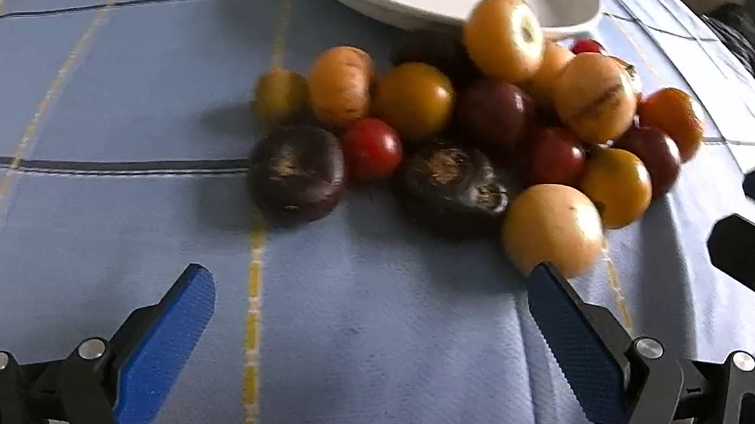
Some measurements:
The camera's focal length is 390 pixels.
Question: is the dark purple-brown round fruit located at <298, 166> less than 5 cm across
Return a boolean.
Answer: True

Question: In the image, should the yellow-orange fruit located at <594, 98> move up or down to reach the dark purple-brown round fruit located at <298, 166>?
Answer: Down.

Question: right or left: where does the yellow-orange fruit located at <594, 98> have to go to get to the dark purple-brown round fruit located at <298, 166>?
Answer: Left.

